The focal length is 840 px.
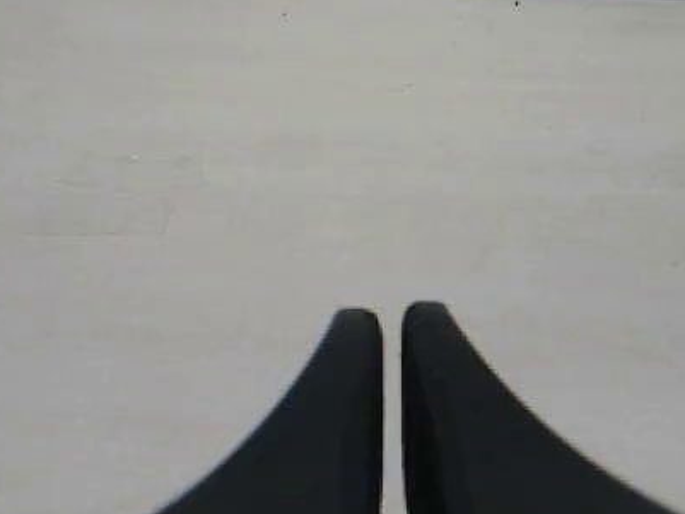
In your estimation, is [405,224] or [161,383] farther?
[405,224]

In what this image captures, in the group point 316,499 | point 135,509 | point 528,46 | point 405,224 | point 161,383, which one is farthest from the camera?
point 528,46

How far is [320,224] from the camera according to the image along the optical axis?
1.430 ft

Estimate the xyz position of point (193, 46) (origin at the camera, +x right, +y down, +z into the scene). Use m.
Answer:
(-0.103, -0.146, 0.575)

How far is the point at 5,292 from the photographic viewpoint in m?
0.384

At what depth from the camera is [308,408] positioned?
0.089 meters

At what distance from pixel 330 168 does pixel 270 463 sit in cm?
40.4

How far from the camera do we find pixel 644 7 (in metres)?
0.687

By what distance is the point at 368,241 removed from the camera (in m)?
0.429

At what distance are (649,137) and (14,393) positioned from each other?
0.393m

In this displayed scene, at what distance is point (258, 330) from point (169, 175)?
0.126m

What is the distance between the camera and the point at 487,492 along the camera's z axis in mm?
71

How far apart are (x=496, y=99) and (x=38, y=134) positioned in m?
0.286

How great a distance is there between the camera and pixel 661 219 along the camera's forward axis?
461mm

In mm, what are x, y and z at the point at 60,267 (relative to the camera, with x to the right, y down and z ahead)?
(-131, 4, 399)

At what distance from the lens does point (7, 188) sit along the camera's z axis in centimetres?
44.0

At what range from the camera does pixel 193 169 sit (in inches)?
18.30

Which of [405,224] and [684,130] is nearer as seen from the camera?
[405,224]

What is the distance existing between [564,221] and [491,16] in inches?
10.38

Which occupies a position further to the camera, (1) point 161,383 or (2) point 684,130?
(2) point 684,130

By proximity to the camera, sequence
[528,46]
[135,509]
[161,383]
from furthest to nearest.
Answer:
[528,46]
[161,383]
[135,509]

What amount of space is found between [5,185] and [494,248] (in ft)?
0.837

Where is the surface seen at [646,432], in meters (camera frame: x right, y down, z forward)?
(0.123, 0.071, 0.350)
